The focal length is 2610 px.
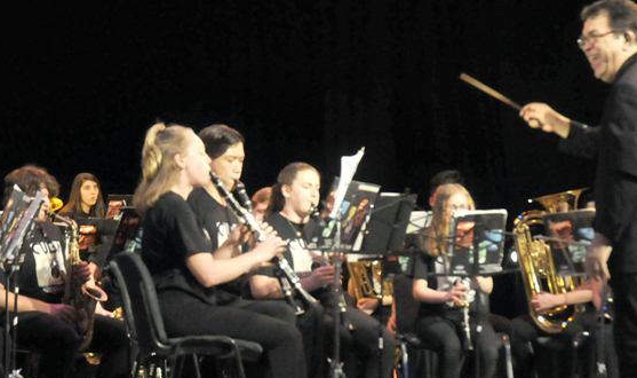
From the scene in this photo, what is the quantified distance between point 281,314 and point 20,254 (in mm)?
1084

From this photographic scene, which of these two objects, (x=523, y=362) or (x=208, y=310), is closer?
(x=208, y=310)

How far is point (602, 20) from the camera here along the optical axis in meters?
9.61

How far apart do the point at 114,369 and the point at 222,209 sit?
6.38 feet

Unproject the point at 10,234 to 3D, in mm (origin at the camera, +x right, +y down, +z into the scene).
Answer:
(-1176, 173, 9965)

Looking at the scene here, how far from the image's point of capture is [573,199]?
15017 mm

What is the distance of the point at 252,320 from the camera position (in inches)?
375

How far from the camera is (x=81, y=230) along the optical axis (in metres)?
13.2

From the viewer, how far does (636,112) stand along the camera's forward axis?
30.2ft

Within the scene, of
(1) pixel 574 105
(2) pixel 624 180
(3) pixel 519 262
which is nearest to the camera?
(2) pixel 624 180

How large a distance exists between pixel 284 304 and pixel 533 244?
3.73m

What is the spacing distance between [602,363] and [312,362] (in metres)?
1.31

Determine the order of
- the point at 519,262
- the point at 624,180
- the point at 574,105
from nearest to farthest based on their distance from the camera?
the point at 624,180
the point at 519,262
the point at 574,105

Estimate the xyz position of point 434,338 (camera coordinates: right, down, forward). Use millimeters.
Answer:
(537, 694, 12117)

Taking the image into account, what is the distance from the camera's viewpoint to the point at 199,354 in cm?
964

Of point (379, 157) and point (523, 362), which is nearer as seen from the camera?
point (523, 362)

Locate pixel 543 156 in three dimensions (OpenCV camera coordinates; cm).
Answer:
(171, -25, 1976)

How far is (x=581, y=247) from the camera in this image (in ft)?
38.4

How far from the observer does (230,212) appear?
34.8 feet

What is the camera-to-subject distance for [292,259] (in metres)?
11.5

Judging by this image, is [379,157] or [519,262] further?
[379,157]

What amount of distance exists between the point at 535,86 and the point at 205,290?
10.1m

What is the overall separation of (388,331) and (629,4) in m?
2.82
